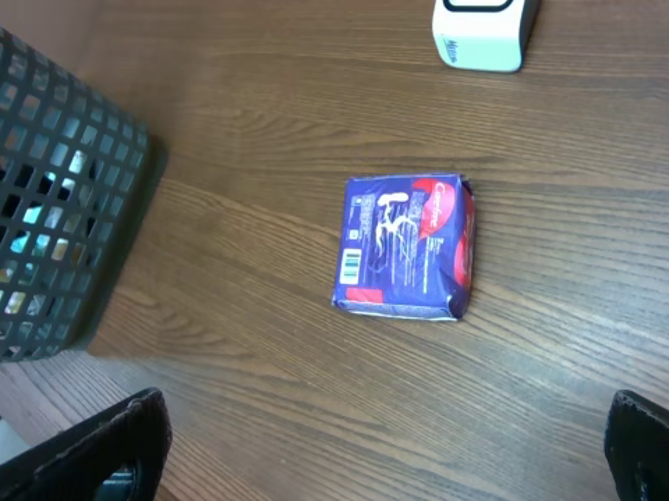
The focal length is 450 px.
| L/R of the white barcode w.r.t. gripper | left |
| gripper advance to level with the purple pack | 0.31m |
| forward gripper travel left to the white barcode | 0.30m |
